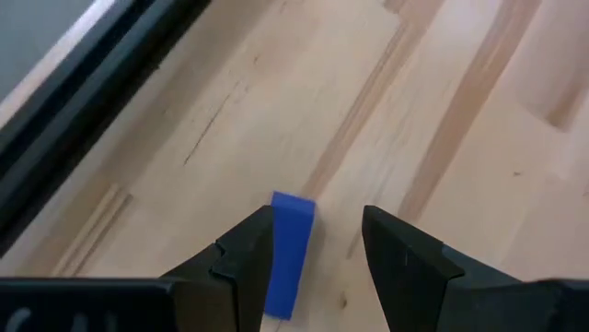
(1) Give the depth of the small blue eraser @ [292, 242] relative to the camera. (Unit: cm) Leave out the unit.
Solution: 11.8
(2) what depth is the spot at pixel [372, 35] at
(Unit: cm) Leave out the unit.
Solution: 14.2
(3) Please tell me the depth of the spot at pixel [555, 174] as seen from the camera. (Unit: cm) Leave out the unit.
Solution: 13.9
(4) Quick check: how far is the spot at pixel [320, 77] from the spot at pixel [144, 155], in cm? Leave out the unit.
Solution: 8.5
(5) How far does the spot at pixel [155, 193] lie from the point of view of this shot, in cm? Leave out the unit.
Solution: 12.5
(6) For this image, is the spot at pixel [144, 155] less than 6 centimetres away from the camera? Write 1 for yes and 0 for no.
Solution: 0
